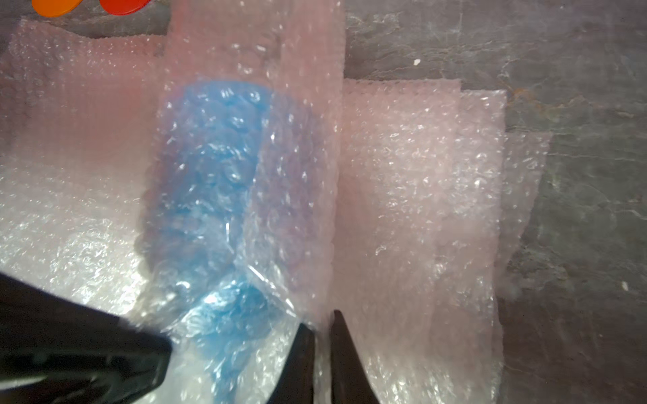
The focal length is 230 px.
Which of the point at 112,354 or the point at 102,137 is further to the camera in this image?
the point at 102,137

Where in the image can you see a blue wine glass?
(209,168)

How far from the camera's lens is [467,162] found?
5.81 inches

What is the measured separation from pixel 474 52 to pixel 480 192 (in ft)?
0.50

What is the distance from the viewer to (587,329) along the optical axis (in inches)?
6.45

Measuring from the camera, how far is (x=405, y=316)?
0.480ft

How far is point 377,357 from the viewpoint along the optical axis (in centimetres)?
14.4

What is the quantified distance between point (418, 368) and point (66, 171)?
305 millimetres

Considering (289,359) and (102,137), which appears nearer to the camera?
(289,359)

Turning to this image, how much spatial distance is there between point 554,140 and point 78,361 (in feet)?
1.02

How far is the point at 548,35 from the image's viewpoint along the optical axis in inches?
8.52

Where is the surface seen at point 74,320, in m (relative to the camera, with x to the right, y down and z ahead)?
(-0.070, 0.033, 0.065)

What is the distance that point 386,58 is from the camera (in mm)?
225

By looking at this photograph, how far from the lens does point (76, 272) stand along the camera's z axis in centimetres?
16.9

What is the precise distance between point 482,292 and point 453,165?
75 mm

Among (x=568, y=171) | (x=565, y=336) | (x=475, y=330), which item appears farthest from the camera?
(x=568, y=171)

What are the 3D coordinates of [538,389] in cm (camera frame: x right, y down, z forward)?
(15.3, 12.5, 15.9)

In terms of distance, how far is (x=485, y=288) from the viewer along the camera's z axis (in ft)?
0.46
